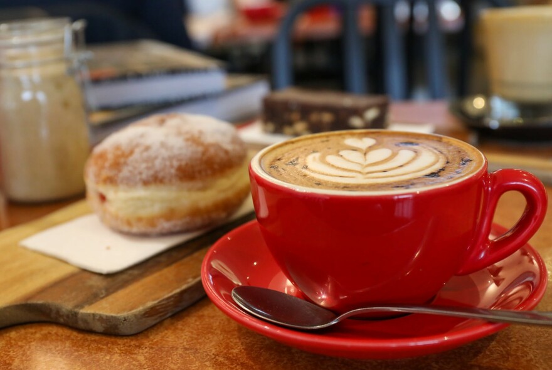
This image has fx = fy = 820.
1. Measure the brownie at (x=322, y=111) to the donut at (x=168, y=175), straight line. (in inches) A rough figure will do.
The straight-line distance between the brownie at (x=322, y=111) and the donut at (x=168, y=175) is 9 inches.
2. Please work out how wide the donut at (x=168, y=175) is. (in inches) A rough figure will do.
The donut at (x=168, y=175) is approximately 4 inches in width.
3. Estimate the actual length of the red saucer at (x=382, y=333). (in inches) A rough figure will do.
The longest side of the red saucer at (x=382, y=333) is approximately 5 inches.
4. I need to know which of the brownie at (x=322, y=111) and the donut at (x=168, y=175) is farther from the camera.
Between the brownie at (x=322, y=111) and the donut at (x=168, y=175), the greater distance from the camera belongs to the brownie.
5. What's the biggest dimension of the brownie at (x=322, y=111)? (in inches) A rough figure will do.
The physical length of the brownie at (x=322, y=111) comes to roughly 4 inches.
